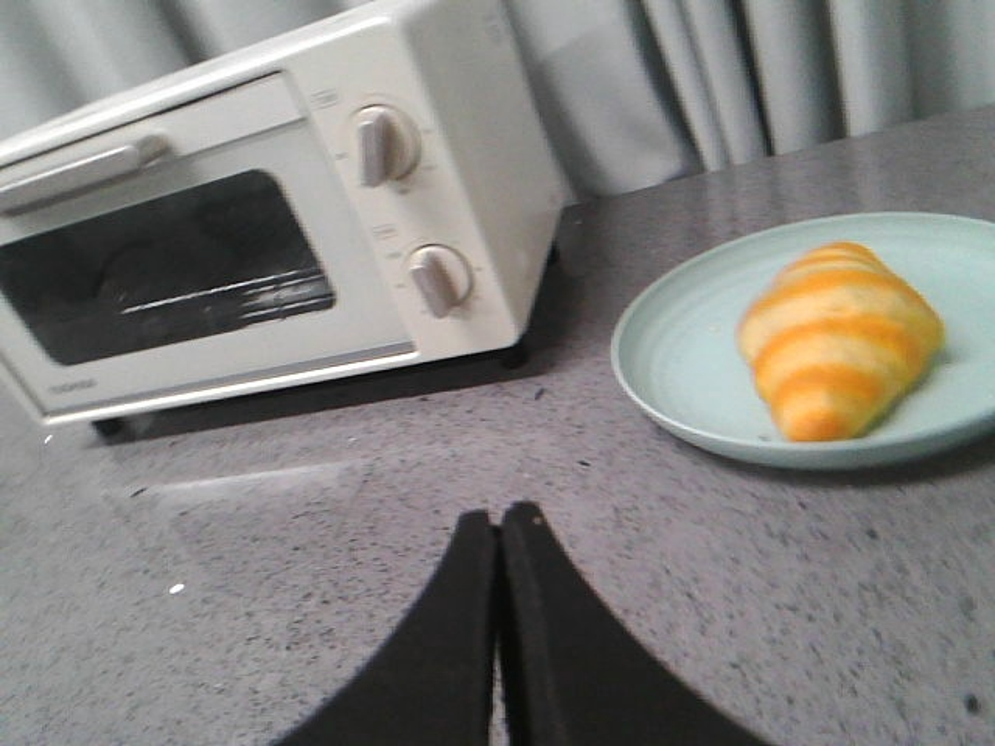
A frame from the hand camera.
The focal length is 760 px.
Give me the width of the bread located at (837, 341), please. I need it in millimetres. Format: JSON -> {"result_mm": 76}
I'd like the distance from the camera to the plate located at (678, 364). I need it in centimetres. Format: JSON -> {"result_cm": 40.0}
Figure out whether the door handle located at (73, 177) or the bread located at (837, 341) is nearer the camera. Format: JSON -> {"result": "bread"}
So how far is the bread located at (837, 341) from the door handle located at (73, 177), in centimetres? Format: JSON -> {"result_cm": 38.9}
